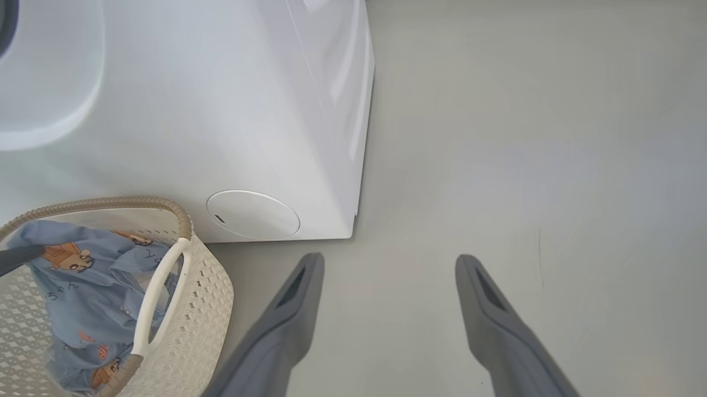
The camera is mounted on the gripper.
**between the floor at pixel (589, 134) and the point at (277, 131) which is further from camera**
The floor at pixel (589, 134)

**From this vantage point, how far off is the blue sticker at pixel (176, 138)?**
I can't answer that: there isn't a blue sticker in the photo.

